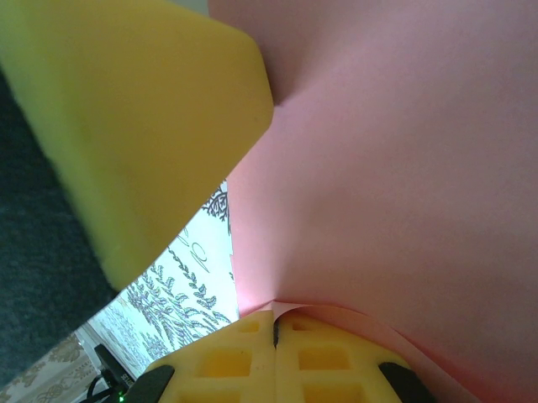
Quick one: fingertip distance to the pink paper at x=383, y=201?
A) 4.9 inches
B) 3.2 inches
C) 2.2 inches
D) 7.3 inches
C) 2.2 inches
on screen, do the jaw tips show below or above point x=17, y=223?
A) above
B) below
B) below
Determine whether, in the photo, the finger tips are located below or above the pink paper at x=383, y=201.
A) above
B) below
B) below
